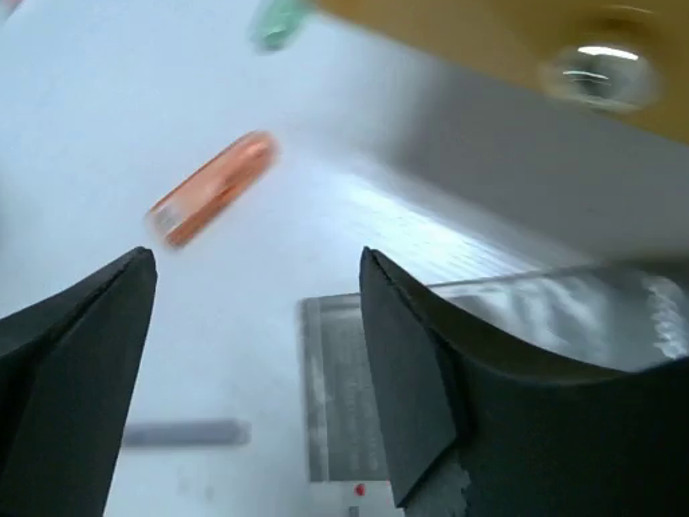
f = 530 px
To drag the orange highlighter located at (212, 189) away from the centre of the photo, which way should it be pulled, left or right?
Answer: left
In image coordinates where y increases downward, which object has the bigger y value: the grey setup-guide booklet located at (346, 397) or the orange highlighter located at (212, 189)?
Answer: the grey setup-guide booklet
If the image were flipped top-to-bottom, would the grey setup-guide booklet located at (346, 397) lie to the right or left of the orange highlighter located at (212, 189)?
Answer: right
